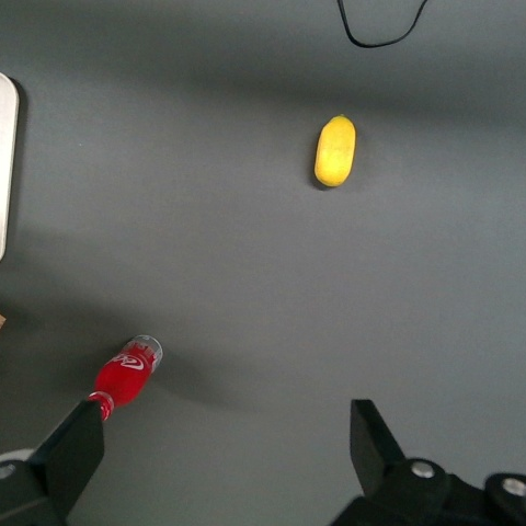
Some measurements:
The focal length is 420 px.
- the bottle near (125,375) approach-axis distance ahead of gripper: 31.3 cm
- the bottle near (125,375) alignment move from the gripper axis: Left: 13.2 cm, then down: 11.5 cm
